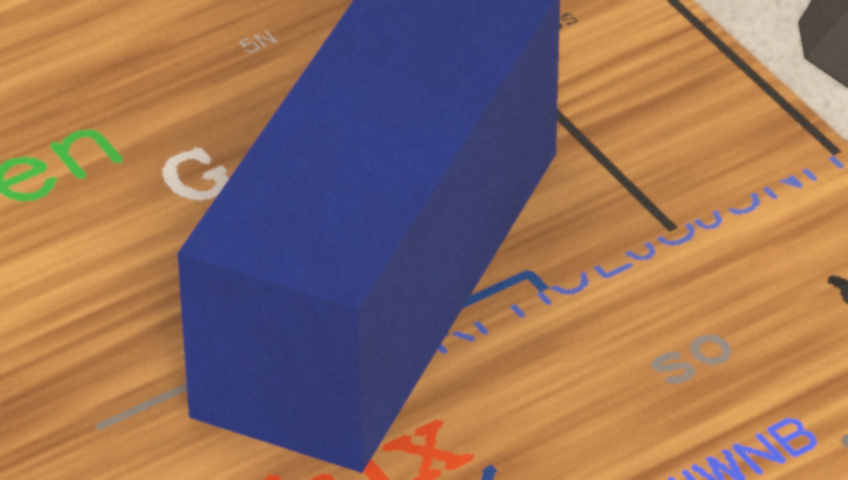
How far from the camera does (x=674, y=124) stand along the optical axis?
0.95 metres

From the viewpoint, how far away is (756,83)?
37.85 inches

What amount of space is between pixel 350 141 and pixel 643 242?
0.09m

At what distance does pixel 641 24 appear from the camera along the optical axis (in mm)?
978

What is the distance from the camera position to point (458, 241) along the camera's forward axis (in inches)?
34.82

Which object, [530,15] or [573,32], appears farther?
[573,32]

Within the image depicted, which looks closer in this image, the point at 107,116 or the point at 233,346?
the point at 233,346

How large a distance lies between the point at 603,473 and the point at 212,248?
10.5 cm

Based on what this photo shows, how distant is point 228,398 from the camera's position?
0.87m

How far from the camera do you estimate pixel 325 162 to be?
2.828 ft

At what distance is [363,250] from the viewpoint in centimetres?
84.1

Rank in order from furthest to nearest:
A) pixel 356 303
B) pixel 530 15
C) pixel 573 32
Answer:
pixel 573 32, pixel 530 15, pixel 356 303

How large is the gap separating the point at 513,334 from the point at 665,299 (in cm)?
3.9

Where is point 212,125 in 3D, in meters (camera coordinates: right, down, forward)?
(-0.053, -0.029, 0.951)

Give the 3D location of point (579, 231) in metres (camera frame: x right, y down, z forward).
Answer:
(0.038, -0.002, 0.922)

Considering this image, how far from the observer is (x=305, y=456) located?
869 mm

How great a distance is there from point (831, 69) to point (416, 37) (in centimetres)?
34.7

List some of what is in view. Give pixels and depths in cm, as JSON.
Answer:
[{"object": "block", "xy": [366, 220], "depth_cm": 84.8}]
